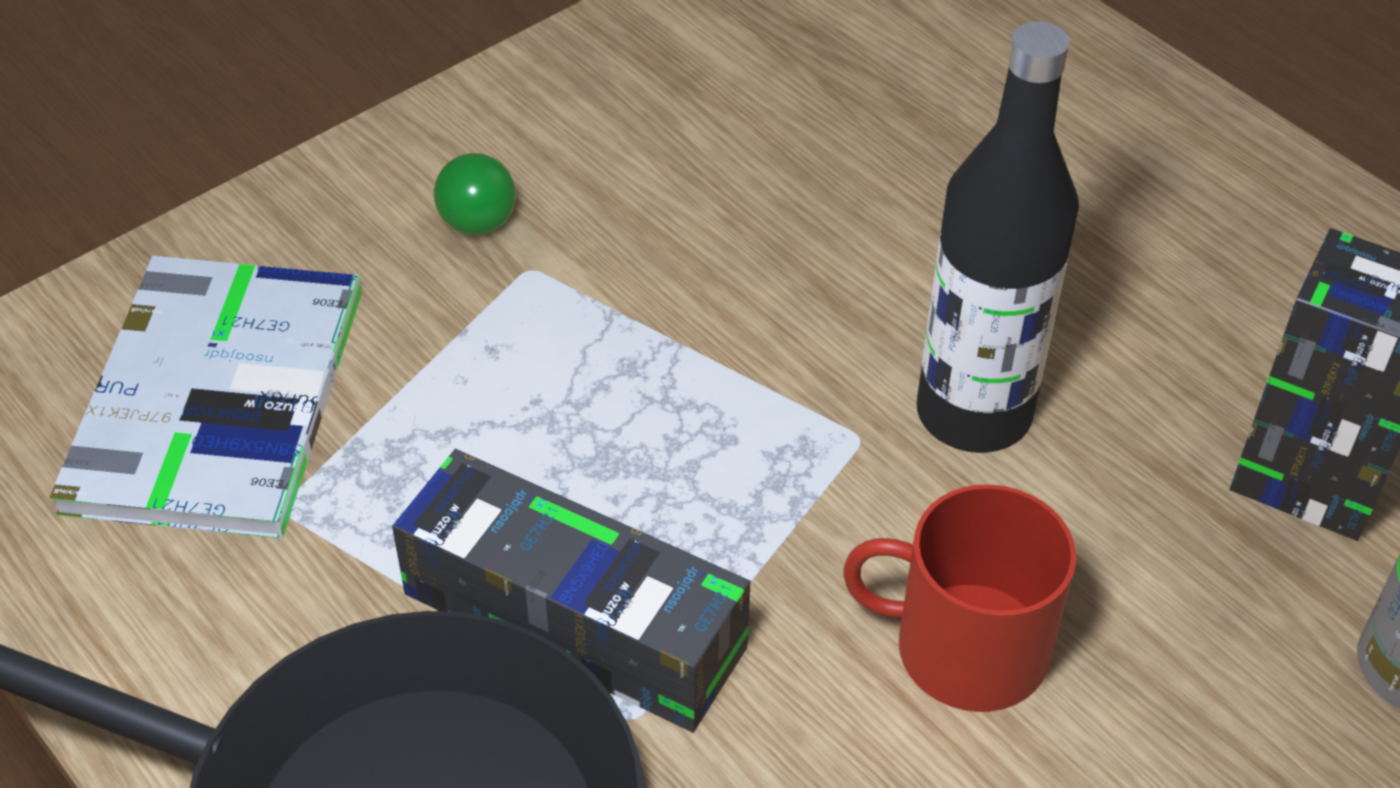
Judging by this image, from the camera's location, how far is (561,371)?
1.269m

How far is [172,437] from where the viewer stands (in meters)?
1.208

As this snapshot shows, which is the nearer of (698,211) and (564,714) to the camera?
(564,714)

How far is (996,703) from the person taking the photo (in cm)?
109.7

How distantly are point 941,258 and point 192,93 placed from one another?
63.79 inches

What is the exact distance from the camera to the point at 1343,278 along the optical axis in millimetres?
1087

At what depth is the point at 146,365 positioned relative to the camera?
124.7 centimetres

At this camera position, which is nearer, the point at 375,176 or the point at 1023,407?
the point at 1023,407

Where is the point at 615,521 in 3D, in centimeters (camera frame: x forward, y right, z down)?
(110.3, -4.8, 7.3)

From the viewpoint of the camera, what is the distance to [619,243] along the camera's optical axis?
4.421 ft

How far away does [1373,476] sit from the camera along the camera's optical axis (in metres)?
1.140

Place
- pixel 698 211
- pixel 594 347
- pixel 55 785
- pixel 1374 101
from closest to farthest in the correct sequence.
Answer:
1. pixel 594 347
2. pixel 698 211
3. pixel 55 785
4. pixel 1374 101

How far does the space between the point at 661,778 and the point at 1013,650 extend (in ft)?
0.679

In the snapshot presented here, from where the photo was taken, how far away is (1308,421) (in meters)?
1.136

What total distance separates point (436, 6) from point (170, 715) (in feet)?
5.708

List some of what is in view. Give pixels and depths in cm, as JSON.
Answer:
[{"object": "box", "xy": [1331, 393], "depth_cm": 111.2}, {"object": "mug", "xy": [984, 570], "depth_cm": 114.3}]

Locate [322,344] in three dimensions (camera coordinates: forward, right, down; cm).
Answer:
(126.0, -24.6, -3.2)

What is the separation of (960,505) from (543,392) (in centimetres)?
30.5
